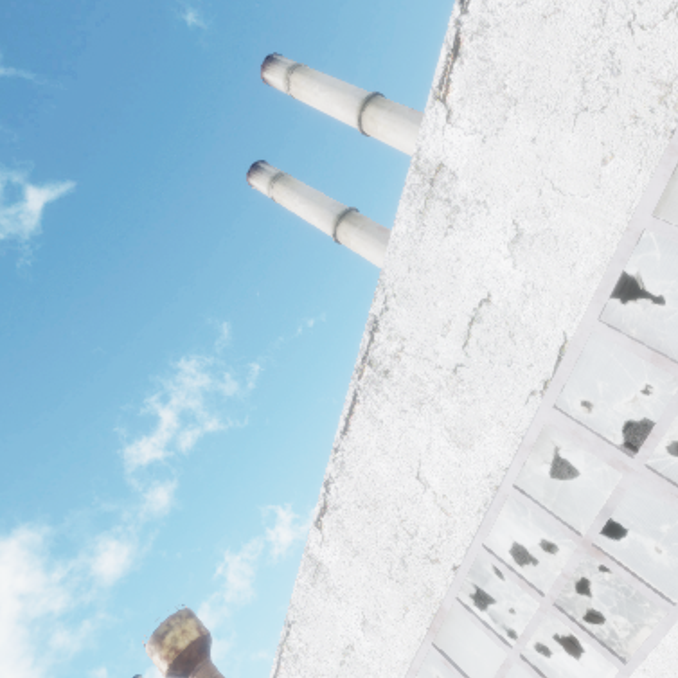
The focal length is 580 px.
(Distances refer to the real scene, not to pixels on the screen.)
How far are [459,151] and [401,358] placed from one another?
10.1 feet

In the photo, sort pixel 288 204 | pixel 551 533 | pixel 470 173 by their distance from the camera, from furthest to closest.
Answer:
1. pixel 288 204
2. pixel 551 533
3. pixel 470 173

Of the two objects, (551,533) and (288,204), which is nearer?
(551,533)

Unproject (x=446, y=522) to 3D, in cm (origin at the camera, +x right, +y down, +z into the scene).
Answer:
(168, 274, 880)

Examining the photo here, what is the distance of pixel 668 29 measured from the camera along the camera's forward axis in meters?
4.90

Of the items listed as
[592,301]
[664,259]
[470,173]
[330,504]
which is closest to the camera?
[592,301]

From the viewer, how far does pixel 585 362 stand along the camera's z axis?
19730 mm

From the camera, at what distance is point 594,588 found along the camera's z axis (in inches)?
627

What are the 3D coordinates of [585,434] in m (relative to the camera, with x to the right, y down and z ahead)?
(2.99, 1.13, 6.80)

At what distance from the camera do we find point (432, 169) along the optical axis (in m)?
7.08

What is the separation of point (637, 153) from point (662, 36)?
41.9 inches

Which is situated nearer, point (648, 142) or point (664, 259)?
point (648, 142)

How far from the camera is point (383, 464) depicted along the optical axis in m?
9.39

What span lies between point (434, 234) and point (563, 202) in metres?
1.79

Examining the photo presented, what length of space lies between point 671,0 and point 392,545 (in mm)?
8479

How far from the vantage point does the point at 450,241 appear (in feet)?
23.7

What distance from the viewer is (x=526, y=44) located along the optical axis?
581 cm

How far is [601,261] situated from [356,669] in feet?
31.5

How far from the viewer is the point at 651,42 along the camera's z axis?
198 inches

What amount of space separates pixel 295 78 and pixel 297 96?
1.03m

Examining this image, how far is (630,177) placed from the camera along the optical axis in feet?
18.1

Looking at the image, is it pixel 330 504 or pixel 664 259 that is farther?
pixel 664 259

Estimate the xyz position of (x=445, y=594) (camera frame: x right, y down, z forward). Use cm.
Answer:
(173, 402, 932)
